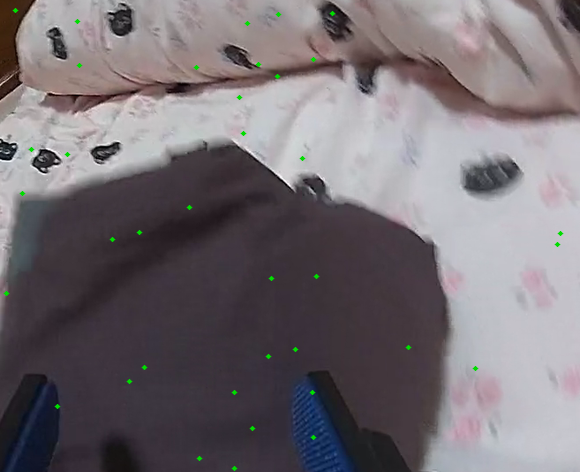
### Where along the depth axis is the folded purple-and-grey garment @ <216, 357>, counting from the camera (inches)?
6.5

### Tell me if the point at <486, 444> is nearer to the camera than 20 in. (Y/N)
Y

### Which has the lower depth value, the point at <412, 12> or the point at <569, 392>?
point at <569, 392>

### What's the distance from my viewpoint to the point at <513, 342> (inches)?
8.2

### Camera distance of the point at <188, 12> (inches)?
14.6

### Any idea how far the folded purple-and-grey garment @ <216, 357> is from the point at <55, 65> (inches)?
16.7

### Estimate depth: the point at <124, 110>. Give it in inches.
19.4

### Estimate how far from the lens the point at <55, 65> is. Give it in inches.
18.7

